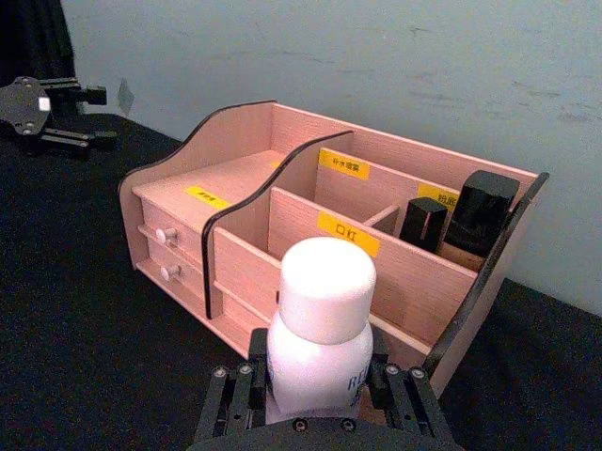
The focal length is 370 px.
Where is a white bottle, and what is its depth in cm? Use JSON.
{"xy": [321, 333], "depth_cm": 12.4}
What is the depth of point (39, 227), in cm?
40.9
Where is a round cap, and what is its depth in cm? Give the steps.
Position in the image: (326, 274)
Endpoints: (323, 343), (331, 238)
Span in the image = √((331 - 323)² + (343 - 238)²) = 105 px
Actual span ≈ 3.7 cm
Depth = focal length × actual span / span in the image = 370 × 3.7 / 105 = 13.0 cm
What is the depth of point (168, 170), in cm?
34.4
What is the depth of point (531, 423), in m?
0.249
